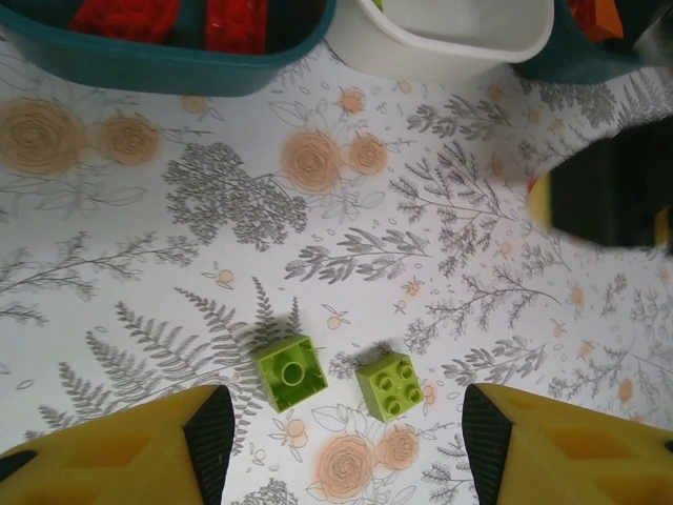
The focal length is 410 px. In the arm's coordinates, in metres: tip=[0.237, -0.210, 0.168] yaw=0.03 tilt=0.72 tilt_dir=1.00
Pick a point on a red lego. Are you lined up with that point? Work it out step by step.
Red lego: at (129, 20)
Going straight down, the gripper lands at: (224, 345)
Offset right in the picture: about -0.056 m
Offset up in the picture: about 0.164 m
Picture right, in the arm's axes = (cos(yaw), sin(yaw)) = (cos(0.03), sin(0.03)) = (1.000, 0.030)
Picture up, in the arm's axes = (-sin(yaw), cos(yaw)) = (-0.030, 1.000)
Move = offset right * picture right + offset up * picture up = -0.056 * (1.000, 0.030) + 0.164 * (-0.030, 1.000) = (-0.061, 0.162) m
Target = tip + move = (0.237, -0.210) + (-0.061, 0.162) = (0.176, -0.048) m
Length of the move = sqrt((-0.061)^2 + 0.162^2) = 0.173 m
Lined up (within 0.02 m)? 0.173 >= 0.02, so no
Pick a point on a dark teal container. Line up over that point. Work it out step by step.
Dark teal container: at (176, 67)
Going straight down, the gripper lands at: (224, 345)
Offset right in the picture: about -0.035 m
Offset up in the picture: about 0.130 m
Picture right, in the arm's axes = (cos(yaw), sin(yaw)) = (cos(0.03), sin(0.03)) = (1.000, 0.030)
Picture up, in the arm's axes = (-sin(yaw), cos(yaw)) = (-0.030, 1.000)
Move = offset right * picture right + offset up * picture up = -0.035 * (1.000, 0.030) + 0.130 * (-0.030, 1.000) = (-0.039, 0.129) m
Target = tip + move = (0.237, -0.210) + (-0.039, 0.129) = (0.198, -0.081) m
Length of the move = sqrt((-0.039)^2 + 0.129^2) = 0.135 m
Lined up to begin with (within 0.02 m)? 0.135 >= 0.02, so no
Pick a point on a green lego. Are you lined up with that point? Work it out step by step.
Green lego: at (389, 381)
Going straight down, the gripper lands at: (224, 345)
Offset right in the picture: about 0.095 m
Offset up in the picture: about -0.025 m
Picture right, in the arm's axes = (cos(yaw), sin(yaw)) = (cos(0.03), sin(0.03)) = (1.000, 0.030)
Picture up, in the arm's axes = (-sin(yaw), cos(yaw)) = (-0.030, 1.000)
Move = offset right * picture right + offset up * picture up = 0.095 * (1.000, 0.030) + (-0.025) * (-0.030, 1.000) = (0.096, -0.022) m
Target = tip + move = (0.237, -0.210) + (0.096, -0.022) = (0.333, -0.232) m
Length of the move = sqrt(0.096^2 + (-0.022)^2) = 0.098 m
Lined up (within 0.02 m)? 0.098 >= 0.02, so no
